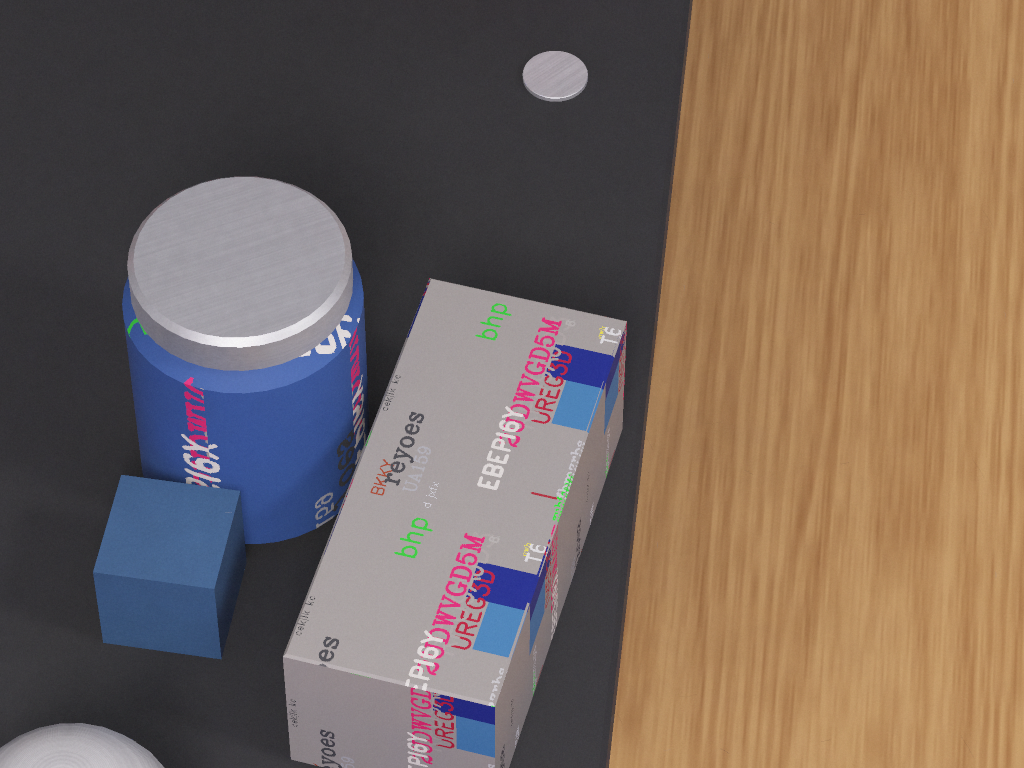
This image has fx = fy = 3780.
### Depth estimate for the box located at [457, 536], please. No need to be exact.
112 cm

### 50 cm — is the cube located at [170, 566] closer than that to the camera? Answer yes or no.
No

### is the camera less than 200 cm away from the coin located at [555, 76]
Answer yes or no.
Yes

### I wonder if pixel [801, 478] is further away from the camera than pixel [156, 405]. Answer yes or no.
Yes

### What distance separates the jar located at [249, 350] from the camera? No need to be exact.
111 cm

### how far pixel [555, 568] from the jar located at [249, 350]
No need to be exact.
12 cm

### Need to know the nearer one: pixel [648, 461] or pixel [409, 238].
Pixel [409, 238]

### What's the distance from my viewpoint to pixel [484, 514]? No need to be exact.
112 cm

